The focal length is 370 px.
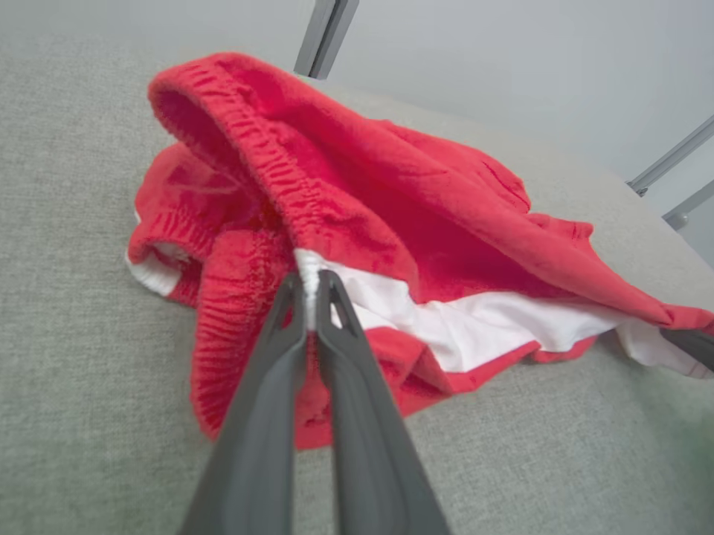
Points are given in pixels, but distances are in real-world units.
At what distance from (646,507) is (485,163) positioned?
19.5 cm

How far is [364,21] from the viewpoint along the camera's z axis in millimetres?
573

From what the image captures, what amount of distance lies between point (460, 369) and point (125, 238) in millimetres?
152

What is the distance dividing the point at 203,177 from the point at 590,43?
2.904ft

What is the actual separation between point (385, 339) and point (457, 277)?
0.08 metres

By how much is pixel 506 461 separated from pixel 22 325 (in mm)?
198

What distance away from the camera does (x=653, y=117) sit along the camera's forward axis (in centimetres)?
95.6

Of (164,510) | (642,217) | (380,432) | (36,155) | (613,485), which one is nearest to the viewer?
(380,432)

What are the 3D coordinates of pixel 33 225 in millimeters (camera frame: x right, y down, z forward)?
(-126, -16, 129)

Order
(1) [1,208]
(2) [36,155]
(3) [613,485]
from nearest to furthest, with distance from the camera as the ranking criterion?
(1) [1,208] < (2) [36,155] < (3) [613,485]

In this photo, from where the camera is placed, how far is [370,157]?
13.5 centimetres

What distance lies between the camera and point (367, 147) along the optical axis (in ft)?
0.43

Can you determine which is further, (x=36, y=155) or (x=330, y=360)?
(x=36, y=155)

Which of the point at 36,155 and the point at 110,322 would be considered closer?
the point at 110,322

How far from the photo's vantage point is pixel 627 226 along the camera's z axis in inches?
15.93

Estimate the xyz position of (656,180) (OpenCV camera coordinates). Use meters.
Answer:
(0.916, -0.269, 1.174)

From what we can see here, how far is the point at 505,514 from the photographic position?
6.16 inches

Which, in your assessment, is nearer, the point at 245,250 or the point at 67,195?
the point at 245,250

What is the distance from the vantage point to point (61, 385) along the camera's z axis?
4.20 inches

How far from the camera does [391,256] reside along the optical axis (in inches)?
5.06

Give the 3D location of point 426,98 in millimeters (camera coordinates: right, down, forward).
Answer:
(136, -333, 722)

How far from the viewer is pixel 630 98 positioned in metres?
0.88

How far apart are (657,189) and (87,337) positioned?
148.5cm
